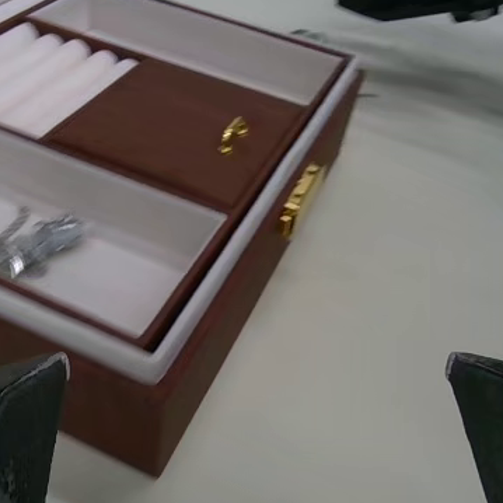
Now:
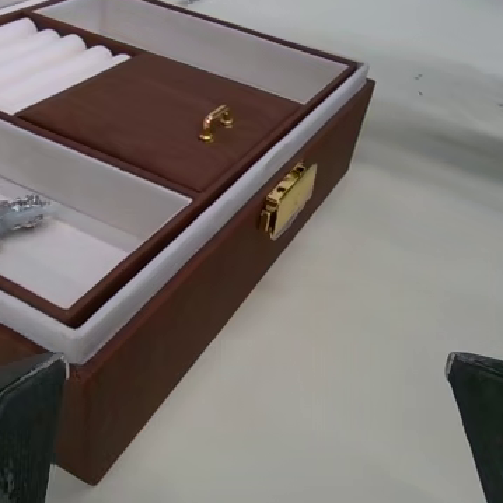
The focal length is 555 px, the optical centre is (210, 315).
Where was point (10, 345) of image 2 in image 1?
[89, 370]
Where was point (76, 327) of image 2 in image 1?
[152, 351]
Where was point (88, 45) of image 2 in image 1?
[93, 51]
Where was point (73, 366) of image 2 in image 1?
[147, 386]
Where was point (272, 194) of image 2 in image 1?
[290, 201]
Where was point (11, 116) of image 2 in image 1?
[40, 139]
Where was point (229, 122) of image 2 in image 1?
[243, 132]
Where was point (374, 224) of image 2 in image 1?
[370, 208]
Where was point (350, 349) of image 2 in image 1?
[362, 333]
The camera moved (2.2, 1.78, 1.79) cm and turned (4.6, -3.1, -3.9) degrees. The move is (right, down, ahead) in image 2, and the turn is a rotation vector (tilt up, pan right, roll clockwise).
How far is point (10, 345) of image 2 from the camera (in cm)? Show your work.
Same point in image 1: (89, 370)
Lens distortion: small
Without the rotation = (89, 370) rotated by (-4.6, 3.1, 3.9) degrees = (114, 407)
Parallax in x = 114 - 10 = 104 px
Pixels from centre = 114 - 210 = -96 px
Depth = (focal length · move right - pixels from centre · move ahead) / parallax = (555 · 2.2 - (-96) · 1.79) / 104 = (1221 - (-171.84)) / 104 = 1392.84 / 104 = 13.4 cm
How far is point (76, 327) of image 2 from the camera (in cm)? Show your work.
Same point in image 1: (152, 351)
Lens distortion: small
Without the rotation = (152, 351) rotated by (-4.6, 3.1, 3.9) degrees = (178, 393)
Parallax in x = 178 - 76 = 102 px
Pixels from centre = 178 - 210 = -32 px
Depth = (focal length · move right - pixels from centre · move ahead) / parallax = (555 · 2.2 - (-32) · 1.79) / 102 = (1221 - (-57.28)) / 102 = 1278.28 / 102 = 12.5 cm
